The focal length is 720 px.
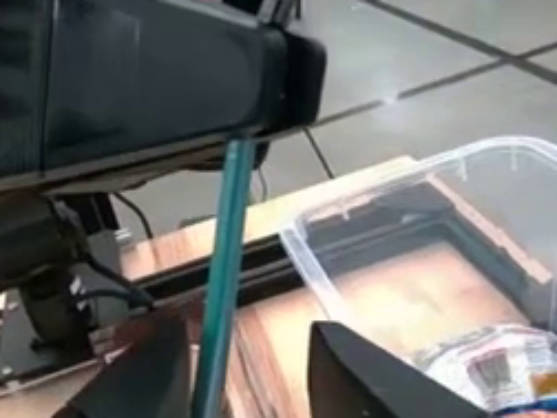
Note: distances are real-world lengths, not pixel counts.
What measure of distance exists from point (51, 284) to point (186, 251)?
0.180 m

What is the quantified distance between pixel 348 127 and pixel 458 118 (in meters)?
0.437

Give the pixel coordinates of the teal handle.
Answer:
[219,268]

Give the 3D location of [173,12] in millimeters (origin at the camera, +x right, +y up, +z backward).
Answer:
(-14, 26, -95)

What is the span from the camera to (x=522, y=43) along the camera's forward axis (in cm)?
339.8

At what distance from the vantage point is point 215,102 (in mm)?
95

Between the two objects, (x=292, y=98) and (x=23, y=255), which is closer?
(x=292, y=98)

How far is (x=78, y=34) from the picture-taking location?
0.322 ft

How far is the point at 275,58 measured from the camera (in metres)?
0.096

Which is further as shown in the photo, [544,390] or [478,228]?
[478,228]

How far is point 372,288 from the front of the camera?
25.63 inches

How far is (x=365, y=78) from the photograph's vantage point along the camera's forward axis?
3.467m

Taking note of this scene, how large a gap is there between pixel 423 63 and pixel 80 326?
306.2 centimetres

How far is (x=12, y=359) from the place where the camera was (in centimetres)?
62.3

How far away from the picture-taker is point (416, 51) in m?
3.601

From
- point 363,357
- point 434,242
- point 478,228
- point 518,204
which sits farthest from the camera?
point 434,242

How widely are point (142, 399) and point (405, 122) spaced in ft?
9.673

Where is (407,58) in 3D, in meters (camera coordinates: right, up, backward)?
(0.604, 0.720, -3.575)
